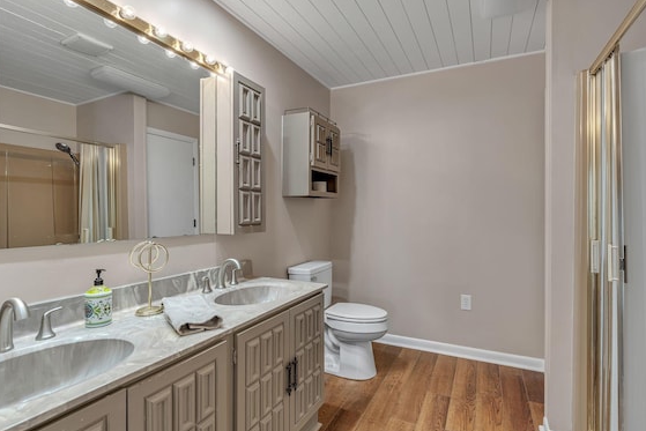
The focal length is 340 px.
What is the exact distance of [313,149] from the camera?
2.48 meters

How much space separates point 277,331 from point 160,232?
72cm

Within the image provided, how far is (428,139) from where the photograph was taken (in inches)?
116

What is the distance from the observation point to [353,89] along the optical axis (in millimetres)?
3259

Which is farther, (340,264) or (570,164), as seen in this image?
(340,264)

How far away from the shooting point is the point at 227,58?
203 cm

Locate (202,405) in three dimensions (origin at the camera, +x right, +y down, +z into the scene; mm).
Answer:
(-385, 608, 1088)

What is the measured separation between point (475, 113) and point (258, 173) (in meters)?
1.84

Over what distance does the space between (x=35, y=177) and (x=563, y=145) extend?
2.27 meters

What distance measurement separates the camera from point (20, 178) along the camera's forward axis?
1.13m

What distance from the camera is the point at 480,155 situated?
2.77 metres

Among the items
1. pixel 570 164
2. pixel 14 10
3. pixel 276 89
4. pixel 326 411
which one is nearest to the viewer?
pixel 14 10

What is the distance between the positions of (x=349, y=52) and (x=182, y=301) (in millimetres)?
2114

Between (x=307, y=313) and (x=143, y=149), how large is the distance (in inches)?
42.9

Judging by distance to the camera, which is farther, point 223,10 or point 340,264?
point 340,264

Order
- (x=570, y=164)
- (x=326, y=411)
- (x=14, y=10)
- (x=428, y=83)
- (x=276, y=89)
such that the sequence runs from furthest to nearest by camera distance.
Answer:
1. (x=428, y=83)
2. (x=276, y=89)
3. (x=326, y=411)
4. (x=570, y=164)
5. (x=14, y=10)

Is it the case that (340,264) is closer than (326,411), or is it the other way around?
(326,411)

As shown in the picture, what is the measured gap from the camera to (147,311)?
136 cm

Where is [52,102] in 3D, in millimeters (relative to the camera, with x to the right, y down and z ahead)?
(-971, -406, 1237)

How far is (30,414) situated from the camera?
68 centimetres

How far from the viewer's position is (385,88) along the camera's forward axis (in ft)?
10.2

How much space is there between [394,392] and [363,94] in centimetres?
248

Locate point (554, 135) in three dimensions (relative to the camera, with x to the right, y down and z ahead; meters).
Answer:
(1.17, -0.40, 1.77)
